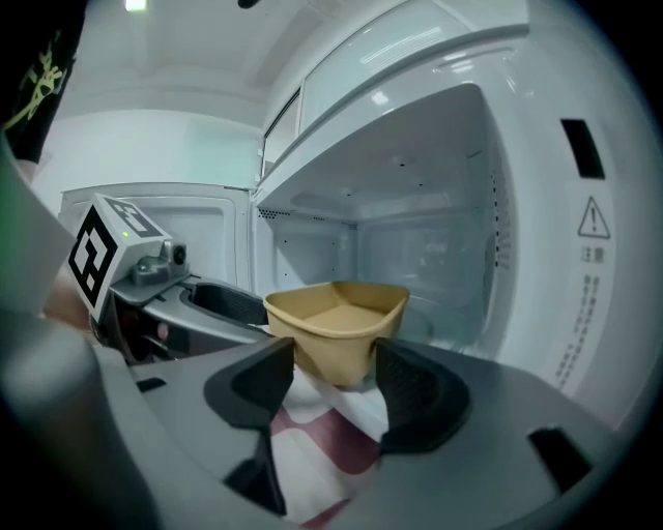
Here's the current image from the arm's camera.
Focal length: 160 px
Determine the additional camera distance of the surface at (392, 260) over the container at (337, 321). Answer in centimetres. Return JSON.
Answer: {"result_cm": 18.9}
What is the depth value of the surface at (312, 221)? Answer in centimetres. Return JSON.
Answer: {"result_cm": 31.1}
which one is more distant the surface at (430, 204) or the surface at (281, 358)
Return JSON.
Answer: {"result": "surface at (430, 204)"}
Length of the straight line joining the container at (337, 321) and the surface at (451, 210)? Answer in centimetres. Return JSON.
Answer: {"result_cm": 26.7}
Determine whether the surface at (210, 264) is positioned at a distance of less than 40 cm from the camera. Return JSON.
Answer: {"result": true}
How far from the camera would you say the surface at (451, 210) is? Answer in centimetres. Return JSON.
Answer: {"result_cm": 23.0}
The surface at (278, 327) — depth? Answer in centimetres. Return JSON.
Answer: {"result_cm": 10.7}
